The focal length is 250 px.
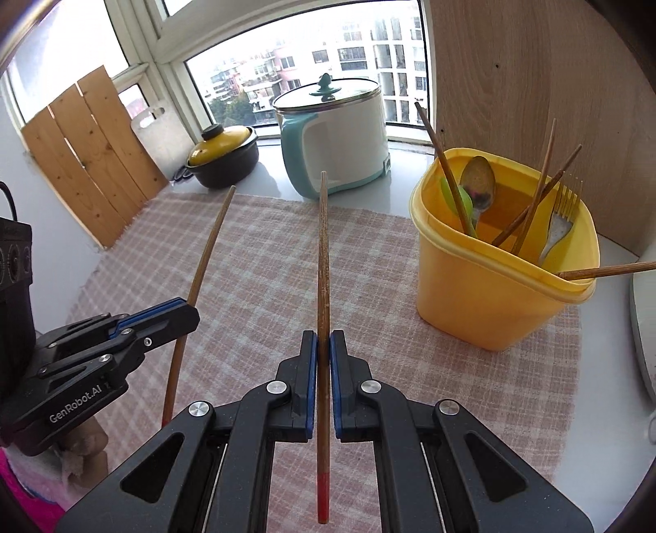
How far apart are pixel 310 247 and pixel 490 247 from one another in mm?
244

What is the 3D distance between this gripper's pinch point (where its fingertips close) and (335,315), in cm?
13.9

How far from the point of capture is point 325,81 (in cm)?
29.1

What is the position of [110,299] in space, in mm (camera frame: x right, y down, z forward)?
(-429, 54, 374)

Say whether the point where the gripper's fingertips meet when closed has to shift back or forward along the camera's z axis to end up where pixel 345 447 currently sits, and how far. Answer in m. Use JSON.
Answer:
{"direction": "forward", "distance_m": 0.057}

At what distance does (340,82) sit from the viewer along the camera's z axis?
34.2 cm

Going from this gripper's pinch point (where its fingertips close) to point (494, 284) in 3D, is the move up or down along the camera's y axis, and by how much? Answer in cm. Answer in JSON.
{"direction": "up", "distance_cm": 2.9}

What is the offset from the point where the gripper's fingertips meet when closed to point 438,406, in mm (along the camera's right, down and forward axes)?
(35, 6, -63)

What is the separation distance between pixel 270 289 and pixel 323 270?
7.07 inches

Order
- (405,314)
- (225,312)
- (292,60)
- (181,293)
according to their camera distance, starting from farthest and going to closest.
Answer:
1. (292,60)
2. (181,293)
3. (225,312)
4. (405,314)

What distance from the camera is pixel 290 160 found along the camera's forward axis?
304 millimetres

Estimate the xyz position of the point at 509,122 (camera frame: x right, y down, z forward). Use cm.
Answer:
(26.4, -21.4, 23.6)

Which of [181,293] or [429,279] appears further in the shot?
[181,293]

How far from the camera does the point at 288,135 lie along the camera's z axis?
11.11 inches

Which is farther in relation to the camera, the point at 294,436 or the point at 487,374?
the point at 487,374

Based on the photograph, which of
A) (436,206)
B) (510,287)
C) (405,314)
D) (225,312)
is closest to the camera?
(510,287)

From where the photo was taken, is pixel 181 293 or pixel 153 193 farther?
pixel 153 193

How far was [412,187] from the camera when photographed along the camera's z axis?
36.7cm

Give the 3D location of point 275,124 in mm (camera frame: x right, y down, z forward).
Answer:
(-128, -394, 581)

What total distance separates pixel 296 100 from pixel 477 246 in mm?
332

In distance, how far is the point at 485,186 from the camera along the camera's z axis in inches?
6.87

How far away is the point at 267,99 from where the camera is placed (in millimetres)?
521

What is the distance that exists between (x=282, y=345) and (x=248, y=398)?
19.2 cm

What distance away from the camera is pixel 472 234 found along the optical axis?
0.597 ft

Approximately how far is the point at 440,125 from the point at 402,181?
0.11 metres

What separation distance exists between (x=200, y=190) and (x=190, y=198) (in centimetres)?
2.9

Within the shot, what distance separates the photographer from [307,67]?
1.365 ft
